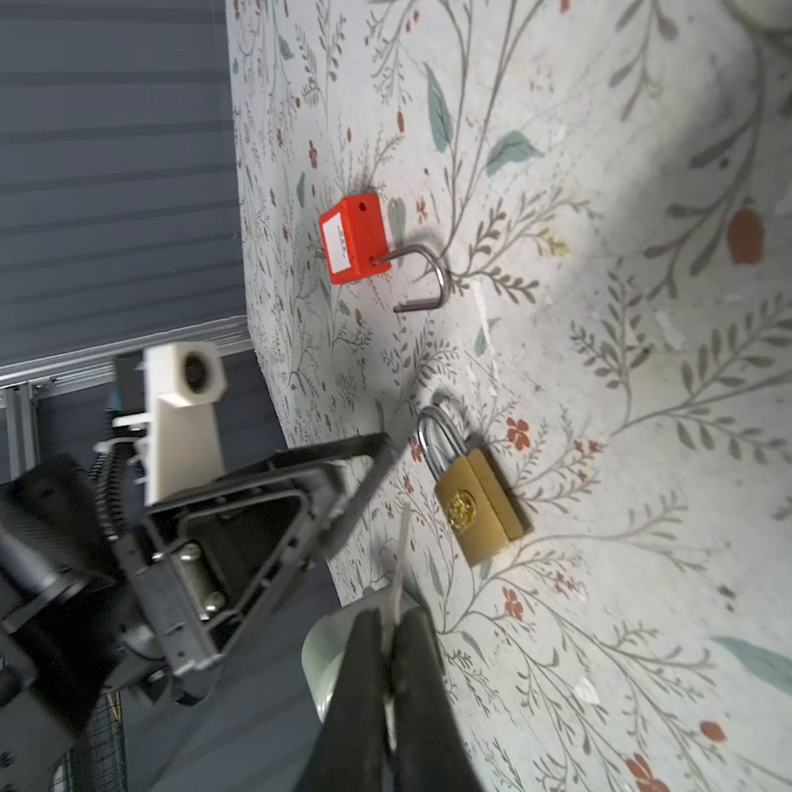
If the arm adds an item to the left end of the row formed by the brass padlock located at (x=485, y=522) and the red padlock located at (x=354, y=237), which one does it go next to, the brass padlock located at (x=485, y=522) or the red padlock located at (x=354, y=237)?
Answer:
the red padlock
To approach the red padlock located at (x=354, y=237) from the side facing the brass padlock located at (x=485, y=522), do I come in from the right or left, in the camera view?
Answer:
right
